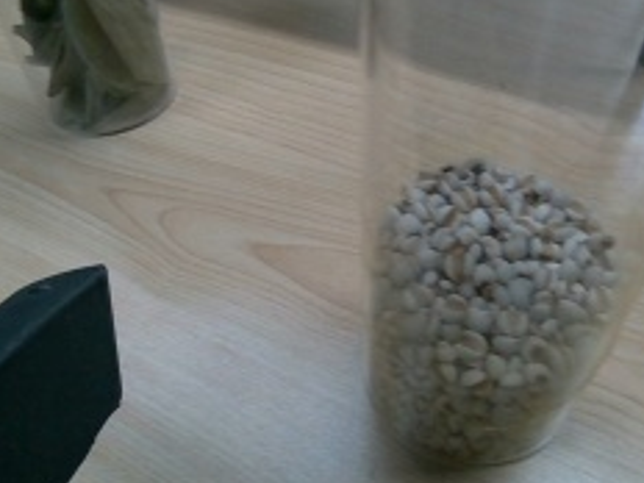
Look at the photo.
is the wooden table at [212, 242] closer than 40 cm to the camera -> Yep.
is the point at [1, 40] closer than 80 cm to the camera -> Yep.
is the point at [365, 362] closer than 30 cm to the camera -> Yep.
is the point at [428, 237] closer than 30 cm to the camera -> Yep.
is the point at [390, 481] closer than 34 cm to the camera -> Yep.
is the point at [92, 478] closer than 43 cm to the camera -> Yep.
